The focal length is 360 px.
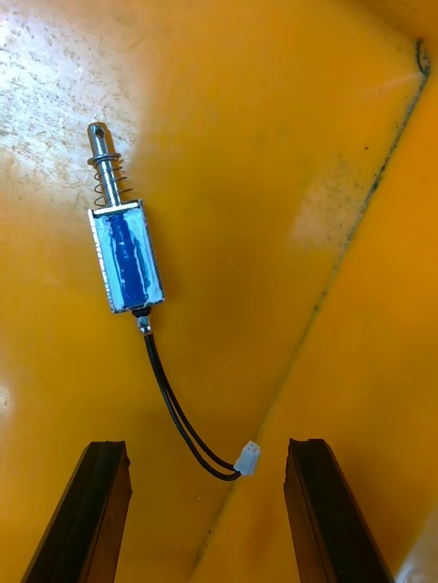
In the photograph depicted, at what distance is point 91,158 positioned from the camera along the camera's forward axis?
105 mm

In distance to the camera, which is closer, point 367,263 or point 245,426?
point 367,263

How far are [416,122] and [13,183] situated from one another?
131 millimetres

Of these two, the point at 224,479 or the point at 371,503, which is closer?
the point at 371,503

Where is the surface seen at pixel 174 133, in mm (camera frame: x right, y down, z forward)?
(-11, -46, 110)

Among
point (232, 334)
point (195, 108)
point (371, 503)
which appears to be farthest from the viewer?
point (232, 334)

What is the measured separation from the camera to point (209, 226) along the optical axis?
0.391ft

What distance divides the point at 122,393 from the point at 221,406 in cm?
3.8

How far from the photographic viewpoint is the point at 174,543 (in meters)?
0.15

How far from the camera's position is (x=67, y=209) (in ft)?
0.36

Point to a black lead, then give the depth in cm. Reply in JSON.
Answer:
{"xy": [178, 414], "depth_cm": 13.4}

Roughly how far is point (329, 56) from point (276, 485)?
14.6cm

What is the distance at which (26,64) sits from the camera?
0.10 meters

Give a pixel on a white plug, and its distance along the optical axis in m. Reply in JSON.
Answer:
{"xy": [247, 457], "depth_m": 0.102}

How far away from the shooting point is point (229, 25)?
105 mm

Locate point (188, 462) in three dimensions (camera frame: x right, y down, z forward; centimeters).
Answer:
(-0.9, 7.1, 14.1)

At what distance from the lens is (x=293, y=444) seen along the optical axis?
98mm

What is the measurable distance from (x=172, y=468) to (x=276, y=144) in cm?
12.7

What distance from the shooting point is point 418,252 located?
10.2 centimetres
